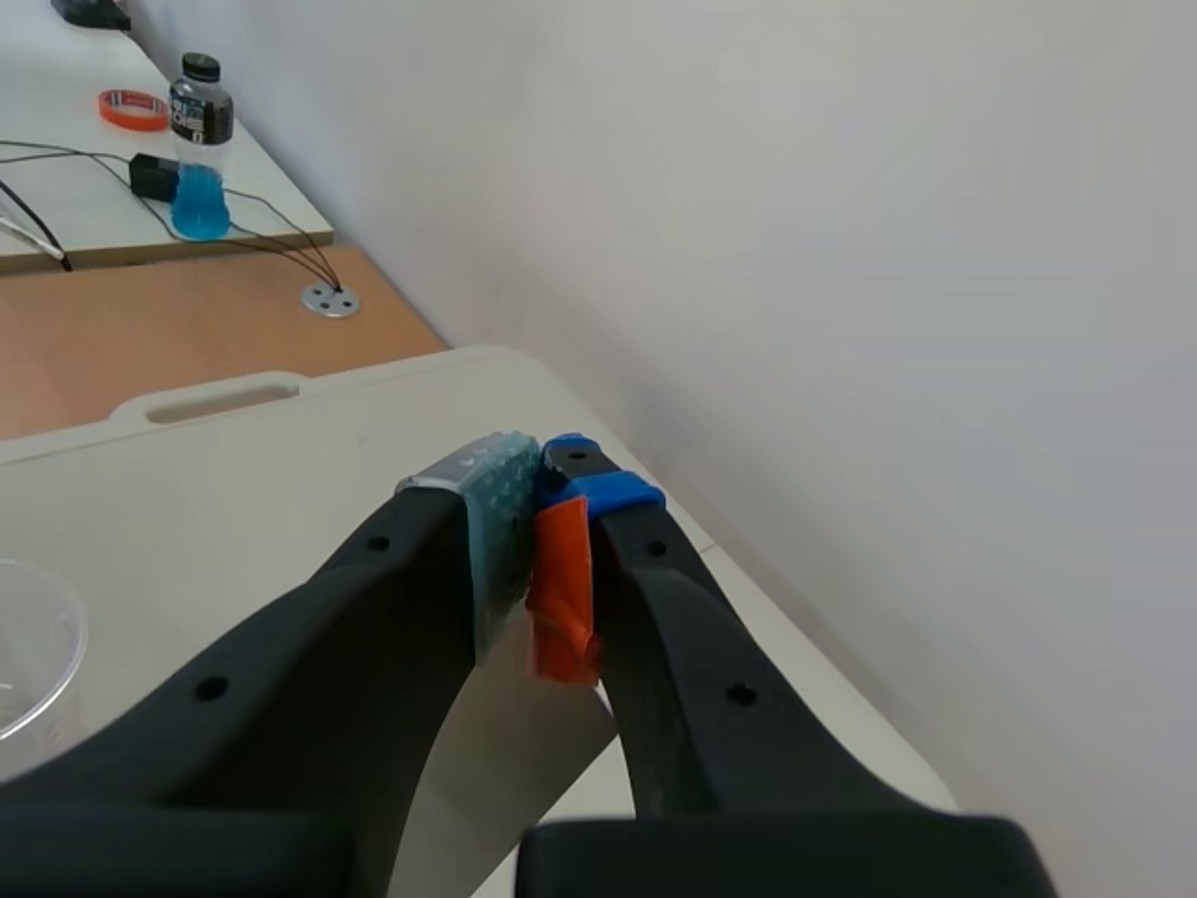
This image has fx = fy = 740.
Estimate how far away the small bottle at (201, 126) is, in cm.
90.2
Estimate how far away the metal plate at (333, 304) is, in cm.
91.5
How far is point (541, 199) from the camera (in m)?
0.799
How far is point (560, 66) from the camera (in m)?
0.728
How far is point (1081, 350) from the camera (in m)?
0.493
